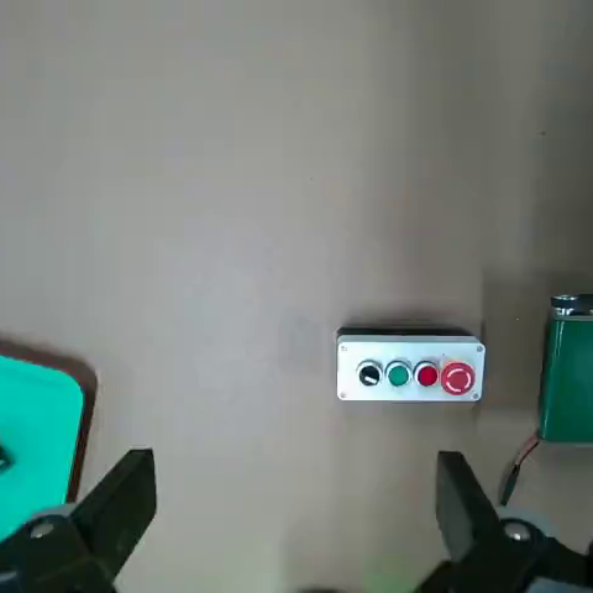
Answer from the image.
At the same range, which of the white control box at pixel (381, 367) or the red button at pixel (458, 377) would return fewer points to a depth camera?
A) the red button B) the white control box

A

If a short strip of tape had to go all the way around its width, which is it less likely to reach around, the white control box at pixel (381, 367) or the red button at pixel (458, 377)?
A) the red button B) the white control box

B

